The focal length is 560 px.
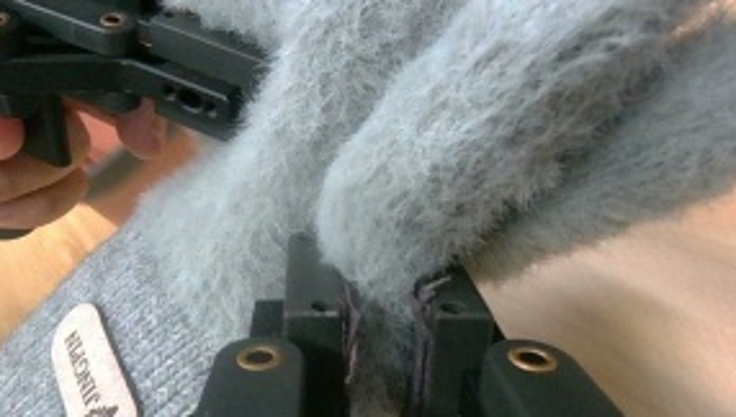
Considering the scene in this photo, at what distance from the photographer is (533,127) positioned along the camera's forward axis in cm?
8.1

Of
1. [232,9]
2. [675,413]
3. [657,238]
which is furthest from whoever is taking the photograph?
[657,238]

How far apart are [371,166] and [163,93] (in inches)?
2.60

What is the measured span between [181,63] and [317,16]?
0.038 m

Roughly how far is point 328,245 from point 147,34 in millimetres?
69

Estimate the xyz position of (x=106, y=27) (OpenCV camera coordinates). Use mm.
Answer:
(-55, -38, 115)

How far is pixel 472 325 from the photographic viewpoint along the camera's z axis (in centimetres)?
7.7

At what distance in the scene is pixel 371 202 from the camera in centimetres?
8.5

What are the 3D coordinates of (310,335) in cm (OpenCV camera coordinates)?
(-0.8, 1.8, 7.6)

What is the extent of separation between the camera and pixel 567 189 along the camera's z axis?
0.292ft

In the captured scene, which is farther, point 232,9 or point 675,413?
point 675,413

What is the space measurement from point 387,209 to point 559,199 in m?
0.027

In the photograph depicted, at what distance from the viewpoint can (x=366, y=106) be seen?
93mm

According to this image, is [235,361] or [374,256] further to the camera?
[374,256]

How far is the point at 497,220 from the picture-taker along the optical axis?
0.090 m

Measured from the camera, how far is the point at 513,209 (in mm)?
90

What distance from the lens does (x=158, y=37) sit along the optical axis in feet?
0.401
